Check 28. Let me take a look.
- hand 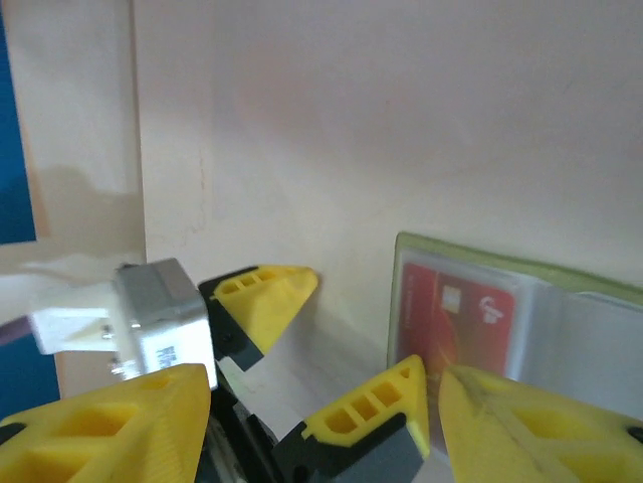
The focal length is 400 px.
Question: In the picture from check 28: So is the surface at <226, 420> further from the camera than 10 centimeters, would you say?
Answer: yes

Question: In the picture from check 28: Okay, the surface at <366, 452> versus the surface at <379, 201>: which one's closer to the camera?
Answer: the surface at <366, 452>

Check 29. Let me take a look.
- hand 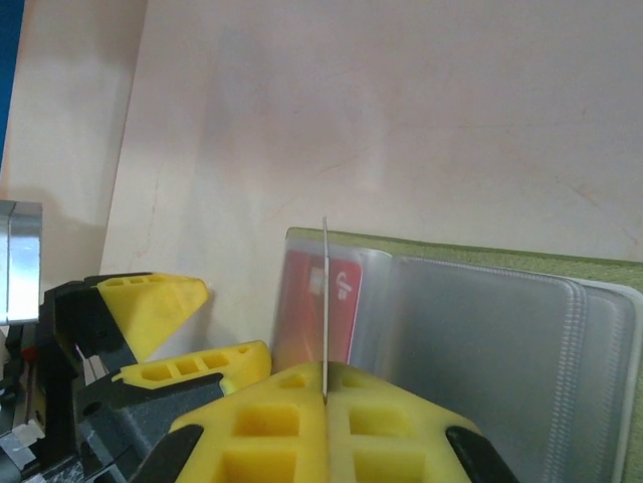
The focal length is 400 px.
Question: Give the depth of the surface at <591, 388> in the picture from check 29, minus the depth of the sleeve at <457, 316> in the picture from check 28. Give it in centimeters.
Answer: -7.8 centimeters

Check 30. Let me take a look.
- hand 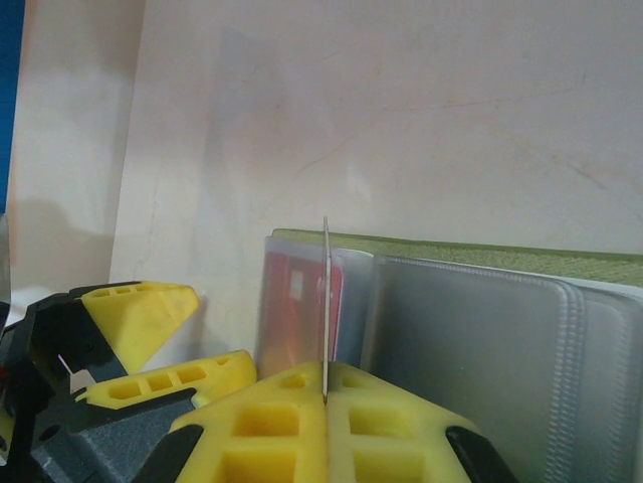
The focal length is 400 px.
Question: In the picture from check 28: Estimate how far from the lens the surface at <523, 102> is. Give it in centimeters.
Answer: 14.7 centimeters

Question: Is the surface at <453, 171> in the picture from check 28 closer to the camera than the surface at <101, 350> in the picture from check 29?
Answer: yes

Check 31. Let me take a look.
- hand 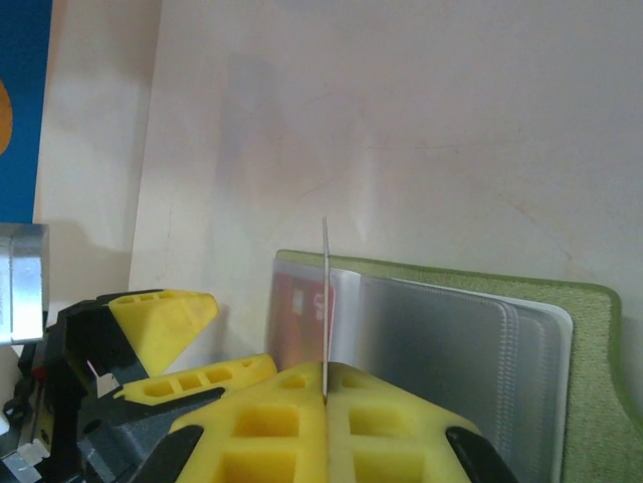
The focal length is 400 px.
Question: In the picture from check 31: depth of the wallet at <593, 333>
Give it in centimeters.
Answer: 8.6 centimeters

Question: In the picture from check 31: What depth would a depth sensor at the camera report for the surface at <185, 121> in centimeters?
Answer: 39.6 centimeters

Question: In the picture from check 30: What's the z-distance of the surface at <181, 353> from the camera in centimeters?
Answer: 28.6 centimeters

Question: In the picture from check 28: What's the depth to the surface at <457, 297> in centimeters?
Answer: 16.7 centimeters

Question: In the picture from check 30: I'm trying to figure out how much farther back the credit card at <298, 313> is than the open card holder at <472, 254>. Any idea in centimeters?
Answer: 4.3 centimeters

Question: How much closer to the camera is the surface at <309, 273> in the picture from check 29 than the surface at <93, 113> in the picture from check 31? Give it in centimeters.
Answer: 40.3 centimeters

